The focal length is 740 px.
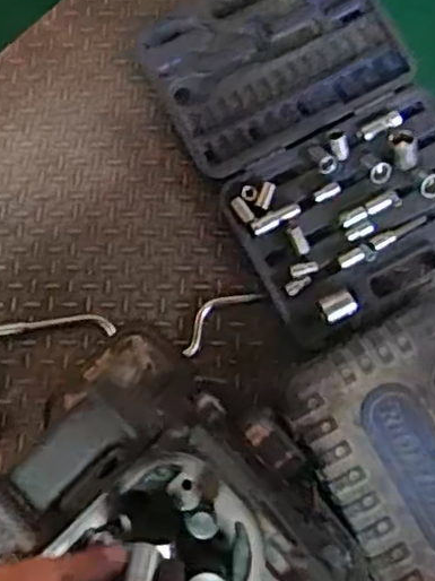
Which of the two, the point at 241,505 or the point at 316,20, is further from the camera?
the point at 316,20

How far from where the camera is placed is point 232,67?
1.14m

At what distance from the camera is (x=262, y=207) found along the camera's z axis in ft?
3.61

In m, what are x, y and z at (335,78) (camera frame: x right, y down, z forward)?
(0.184, -0.332, 1.149)

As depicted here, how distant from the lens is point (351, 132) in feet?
3.72

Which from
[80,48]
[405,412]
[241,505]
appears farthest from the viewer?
[80,48]

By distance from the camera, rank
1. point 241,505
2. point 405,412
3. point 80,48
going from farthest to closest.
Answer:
point 80,48, point 405,412, point 241,505

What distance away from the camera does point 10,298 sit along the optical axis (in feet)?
3.67

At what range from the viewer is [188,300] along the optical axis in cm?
113.2

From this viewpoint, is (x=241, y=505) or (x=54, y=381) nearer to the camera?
(x=241, y=505)

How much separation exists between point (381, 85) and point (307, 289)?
1.130 feet

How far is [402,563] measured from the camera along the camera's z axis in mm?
1023

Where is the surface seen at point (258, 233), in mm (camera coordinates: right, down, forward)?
(60, -86, 1111)

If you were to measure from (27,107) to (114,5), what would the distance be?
0.735ft

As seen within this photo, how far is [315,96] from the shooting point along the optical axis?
3.750 ft

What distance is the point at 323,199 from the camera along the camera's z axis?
1116 mm

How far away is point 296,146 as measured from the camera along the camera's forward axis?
112.8 centimetres

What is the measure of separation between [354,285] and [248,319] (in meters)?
0.16

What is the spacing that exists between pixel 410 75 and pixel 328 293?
372mm

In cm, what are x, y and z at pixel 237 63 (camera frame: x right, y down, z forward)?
(3.3, -35.5, 114.1)

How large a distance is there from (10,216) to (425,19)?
1557 millimetres

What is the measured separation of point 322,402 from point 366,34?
571 mm

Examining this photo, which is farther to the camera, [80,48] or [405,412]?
[80,48]
